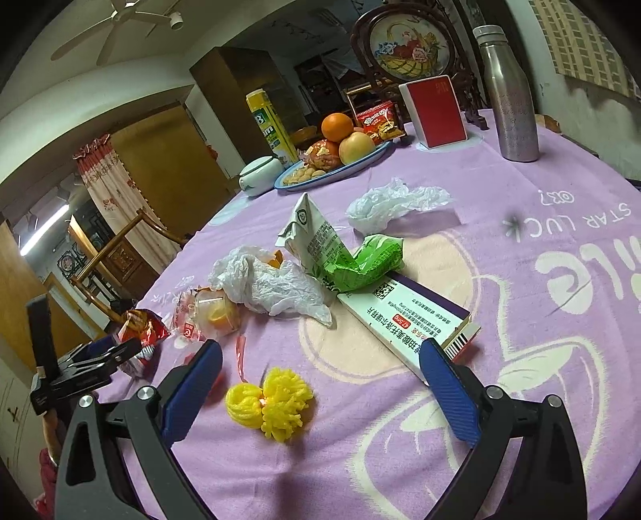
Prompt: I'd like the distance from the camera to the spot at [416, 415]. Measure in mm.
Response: 117 mm.

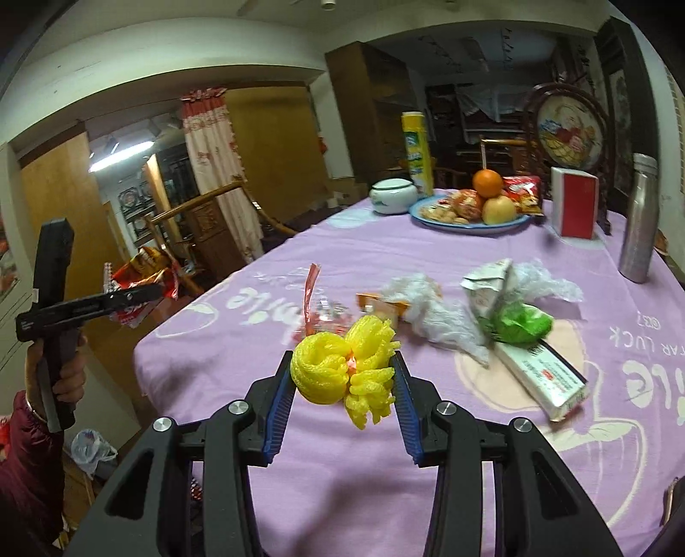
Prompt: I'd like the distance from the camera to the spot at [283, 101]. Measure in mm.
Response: 1982 mm.

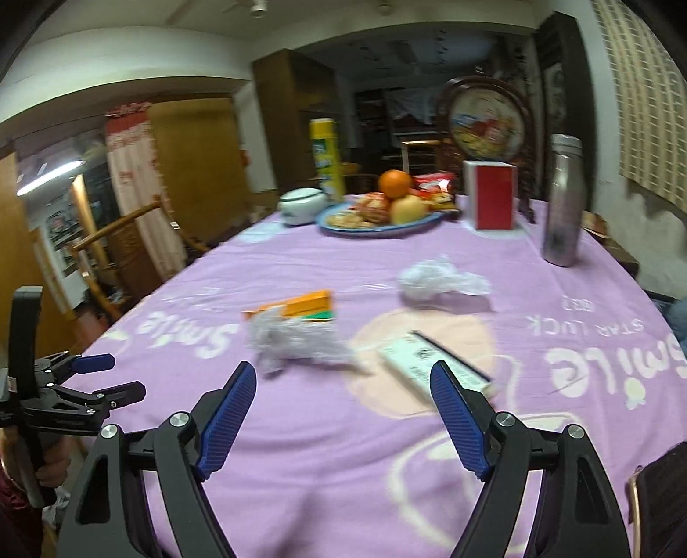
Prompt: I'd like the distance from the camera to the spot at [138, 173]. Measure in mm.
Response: 1410 mm.

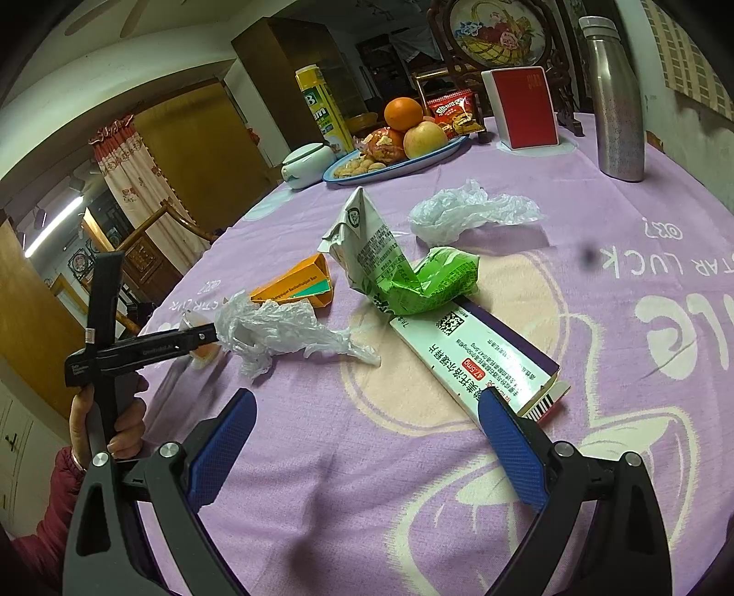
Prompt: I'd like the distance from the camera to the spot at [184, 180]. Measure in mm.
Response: 1606 mm.

